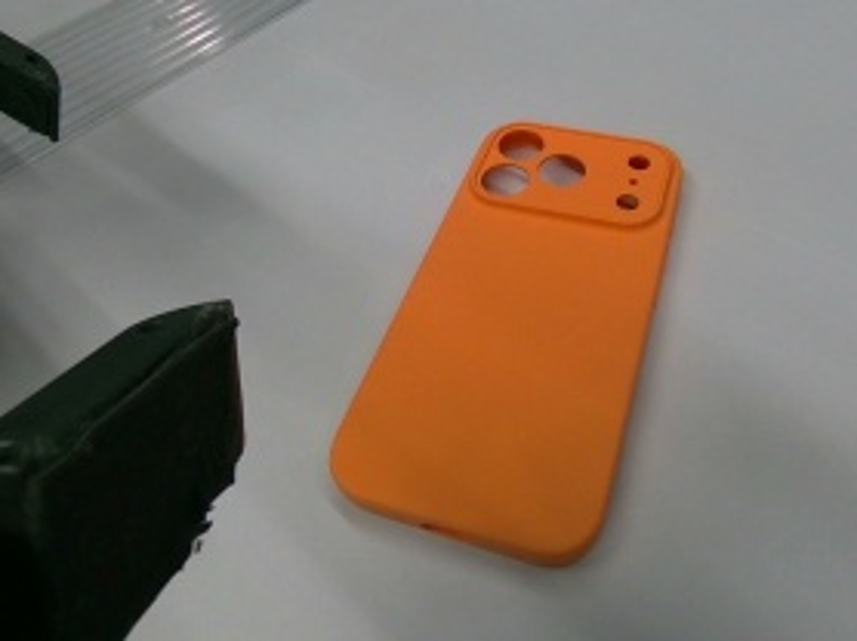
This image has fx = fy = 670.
object width the matte orange phone case at (x=519, y=349) (cm): 7.4
the matte orange phone case at (x=519, y=349) distance to camera (cm): 19.4
